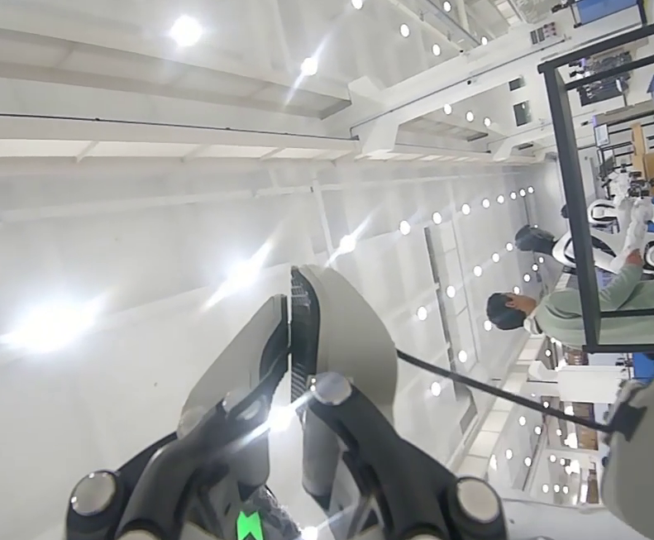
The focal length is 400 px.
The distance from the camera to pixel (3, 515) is 337.7 cm.
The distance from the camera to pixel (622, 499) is 11.9 cm.
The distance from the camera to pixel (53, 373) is 375.6 cm.
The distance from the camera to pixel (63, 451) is 374.3 cm.
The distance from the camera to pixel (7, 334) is 358.8 cm.
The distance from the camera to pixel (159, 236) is 449.8 cm.
